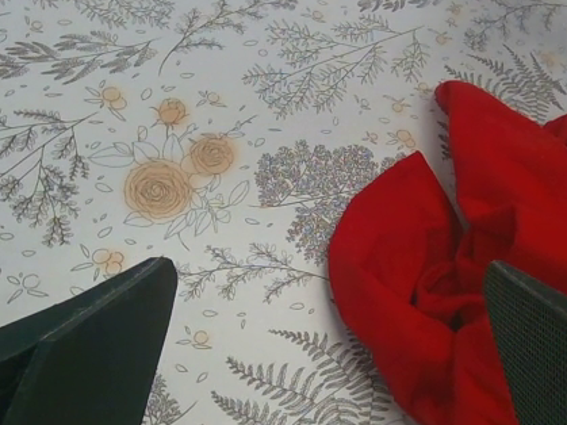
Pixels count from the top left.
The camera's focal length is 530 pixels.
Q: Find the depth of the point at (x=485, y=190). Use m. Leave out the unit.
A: 0.328
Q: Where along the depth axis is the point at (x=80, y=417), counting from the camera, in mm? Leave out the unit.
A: 100
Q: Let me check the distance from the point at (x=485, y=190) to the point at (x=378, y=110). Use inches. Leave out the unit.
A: 4.1
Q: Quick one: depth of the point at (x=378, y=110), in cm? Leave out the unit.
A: 38.8
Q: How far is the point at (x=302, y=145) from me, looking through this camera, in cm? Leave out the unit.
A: 36.3
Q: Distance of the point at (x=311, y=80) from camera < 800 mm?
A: Yes
